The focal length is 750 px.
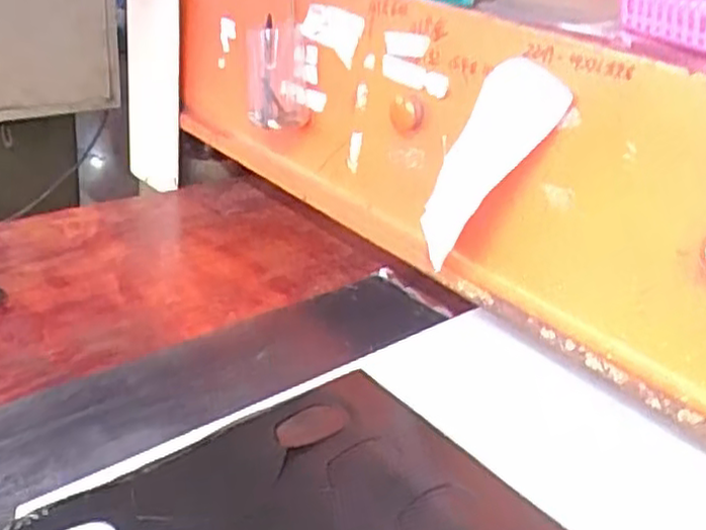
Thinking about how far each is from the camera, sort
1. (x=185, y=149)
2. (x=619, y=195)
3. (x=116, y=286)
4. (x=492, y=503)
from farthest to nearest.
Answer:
(x=185, y=149) → (x=116, y=286) → (x=619, y=195) → (x=492, y=503)

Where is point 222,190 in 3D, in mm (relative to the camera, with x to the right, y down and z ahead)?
(-214, -121, 1230)

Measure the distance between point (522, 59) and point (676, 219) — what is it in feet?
0.624

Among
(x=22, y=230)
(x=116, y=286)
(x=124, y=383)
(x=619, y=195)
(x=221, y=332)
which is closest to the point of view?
(x=619, y=195)

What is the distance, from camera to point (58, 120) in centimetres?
196.5

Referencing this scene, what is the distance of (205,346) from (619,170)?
1.474 ft

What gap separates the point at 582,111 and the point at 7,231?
0.780m

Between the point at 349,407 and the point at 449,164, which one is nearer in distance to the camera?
the point at 349,407

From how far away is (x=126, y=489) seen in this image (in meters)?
0.561

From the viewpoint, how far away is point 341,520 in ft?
1.805

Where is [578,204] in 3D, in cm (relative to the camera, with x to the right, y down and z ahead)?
(19.9, -5.3, 66.8)

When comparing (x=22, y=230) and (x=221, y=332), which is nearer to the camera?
(x=221, y=332)

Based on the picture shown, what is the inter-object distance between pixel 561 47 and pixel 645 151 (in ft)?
0.380

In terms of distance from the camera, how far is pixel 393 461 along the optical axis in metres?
0.606

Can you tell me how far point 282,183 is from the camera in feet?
3.210

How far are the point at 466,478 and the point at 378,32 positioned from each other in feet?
1.580

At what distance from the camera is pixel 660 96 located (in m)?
0.599

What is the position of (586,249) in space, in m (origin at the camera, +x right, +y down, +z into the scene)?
(0.210, -0.014, 0.681)

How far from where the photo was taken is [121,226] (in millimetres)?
1080

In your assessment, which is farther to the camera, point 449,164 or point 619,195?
point 449,164

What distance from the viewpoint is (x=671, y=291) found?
24.43 inches

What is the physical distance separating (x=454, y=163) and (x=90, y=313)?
0.448m

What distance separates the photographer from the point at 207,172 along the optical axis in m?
1.250
